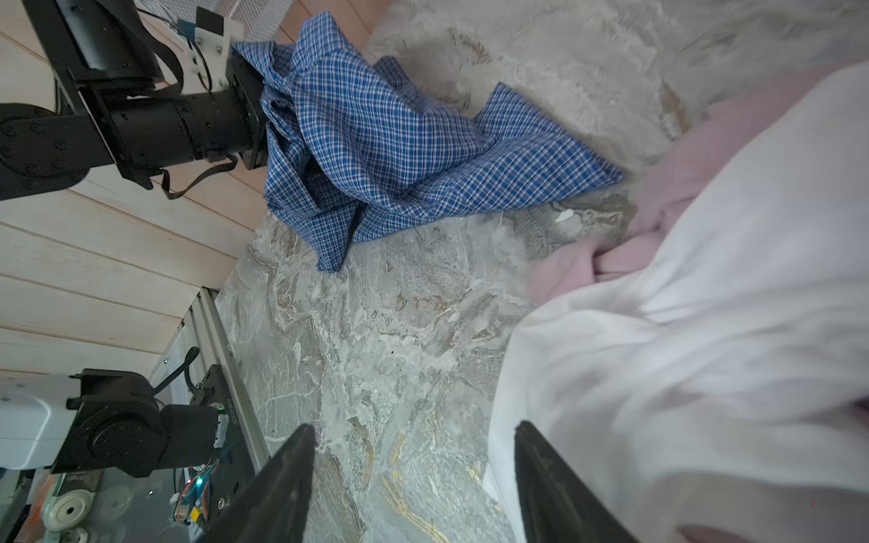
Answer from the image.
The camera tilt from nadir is 39°.
